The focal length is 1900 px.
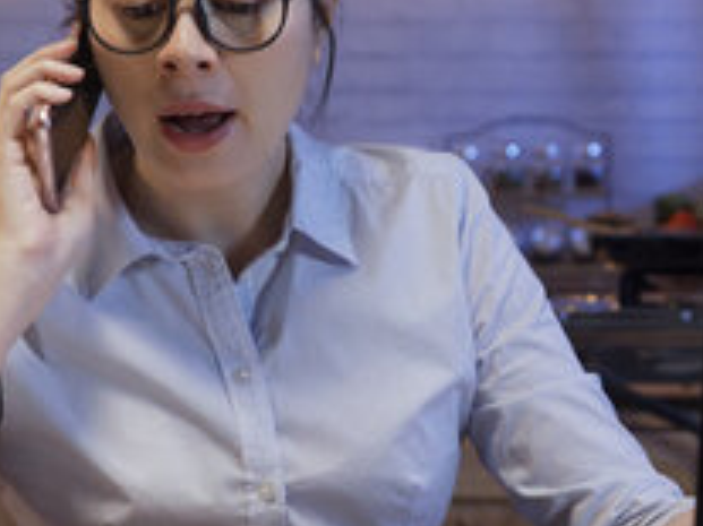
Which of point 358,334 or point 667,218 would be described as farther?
point 667,218

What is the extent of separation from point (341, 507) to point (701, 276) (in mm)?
1752

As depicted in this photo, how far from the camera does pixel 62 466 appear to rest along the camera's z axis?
1574 millimetres

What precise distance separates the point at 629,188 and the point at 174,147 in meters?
3.50

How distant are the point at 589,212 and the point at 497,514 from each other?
2.32 metres

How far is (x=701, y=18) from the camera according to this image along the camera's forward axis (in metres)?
4.96

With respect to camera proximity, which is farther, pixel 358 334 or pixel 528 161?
pixel 528 161

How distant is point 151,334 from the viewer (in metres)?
1.60

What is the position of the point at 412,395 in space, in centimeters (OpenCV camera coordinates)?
(5, 11, 163)

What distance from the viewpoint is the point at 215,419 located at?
1.57 m

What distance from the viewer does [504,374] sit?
171 centimetres

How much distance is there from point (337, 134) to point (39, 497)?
11.1ft

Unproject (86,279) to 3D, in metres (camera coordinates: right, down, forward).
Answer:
(-0.23, 0.01, 1.62)

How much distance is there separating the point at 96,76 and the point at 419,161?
314mm

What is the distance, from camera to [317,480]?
1.58 metres

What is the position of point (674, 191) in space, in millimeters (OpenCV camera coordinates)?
(830, -184, 4935)

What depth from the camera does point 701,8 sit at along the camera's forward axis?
16.3ft

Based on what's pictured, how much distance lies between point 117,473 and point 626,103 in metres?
3.57

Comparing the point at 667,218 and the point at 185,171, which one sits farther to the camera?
the point at 667,218

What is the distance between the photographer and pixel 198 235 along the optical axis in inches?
66.8

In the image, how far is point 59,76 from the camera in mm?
1574
